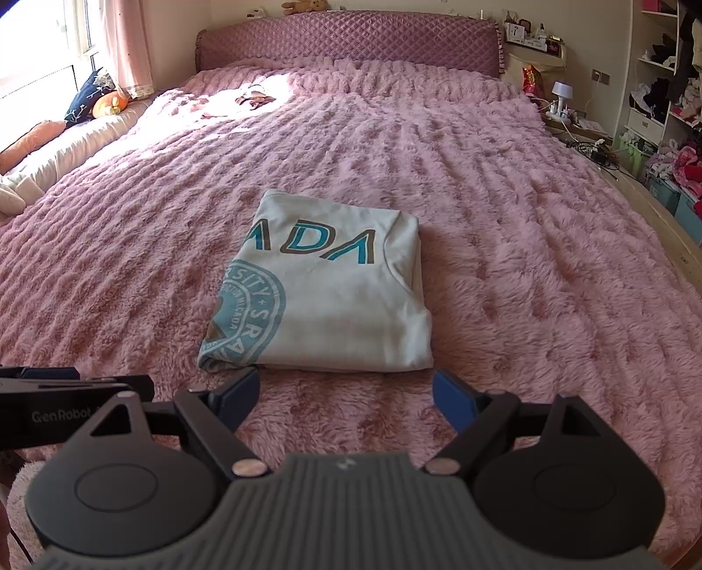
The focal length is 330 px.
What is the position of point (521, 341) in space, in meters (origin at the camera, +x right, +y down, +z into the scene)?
(0.193, 0.052, 0.325)

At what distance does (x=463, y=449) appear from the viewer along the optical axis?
0.063 m

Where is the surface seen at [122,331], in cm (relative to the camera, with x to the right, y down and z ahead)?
(-28.8, 4.6, 34.9)

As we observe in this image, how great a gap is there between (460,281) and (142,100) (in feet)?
6.058

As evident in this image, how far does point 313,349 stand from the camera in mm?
306

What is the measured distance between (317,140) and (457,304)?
67.0 cm

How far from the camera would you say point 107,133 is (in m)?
1.100

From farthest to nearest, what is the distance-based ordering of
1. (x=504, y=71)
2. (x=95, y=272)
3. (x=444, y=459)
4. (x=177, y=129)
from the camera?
(x=504, y=71)
(x=177, y=129)
(x=95, y=272)
(x=444, y=459)

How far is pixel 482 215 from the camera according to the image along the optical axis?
0.514m

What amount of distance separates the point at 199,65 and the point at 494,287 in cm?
241.3

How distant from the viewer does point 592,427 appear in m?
0.064

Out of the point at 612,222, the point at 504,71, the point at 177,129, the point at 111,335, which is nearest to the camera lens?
the point at 111,335

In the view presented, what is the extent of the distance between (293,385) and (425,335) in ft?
0.440

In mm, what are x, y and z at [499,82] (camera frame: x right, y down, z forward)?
(788, -1099, 1298)

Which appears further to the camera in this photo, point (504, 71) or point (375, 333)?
point (504, 71)

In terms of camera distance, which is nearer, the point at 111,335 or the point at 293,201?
the point at 111,335

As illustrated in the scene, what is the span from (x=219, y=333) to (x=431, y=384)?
22.2cm

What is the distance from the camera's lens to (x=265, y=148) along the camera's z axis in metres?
0.790

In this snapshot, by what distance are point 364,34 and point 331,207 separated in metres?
1.776

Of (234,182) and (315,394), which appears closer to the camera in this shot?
(315,394)

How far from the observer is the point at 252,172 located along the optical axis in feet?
2.221

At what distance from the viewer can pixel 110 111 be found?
1153mm

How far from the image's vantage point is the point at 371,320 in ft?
1.066
